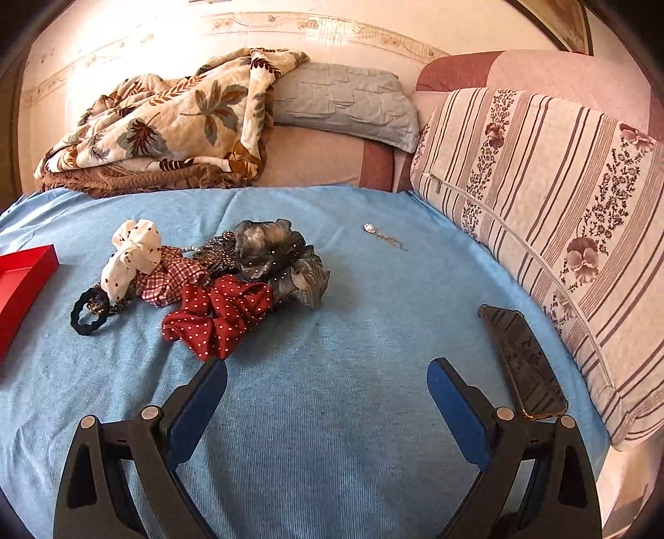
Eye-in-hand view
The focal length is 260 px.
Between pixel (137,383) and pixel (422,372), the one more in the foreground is pixel (137,383).
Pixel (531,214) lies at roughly 27.8 cm from the camera.
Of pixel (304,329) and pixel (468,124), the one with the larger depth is pixel (468,124).
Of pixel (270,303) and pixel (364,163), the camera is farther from pixel (364,163).
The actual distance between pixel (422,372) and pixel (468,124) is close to 49.5 cm.
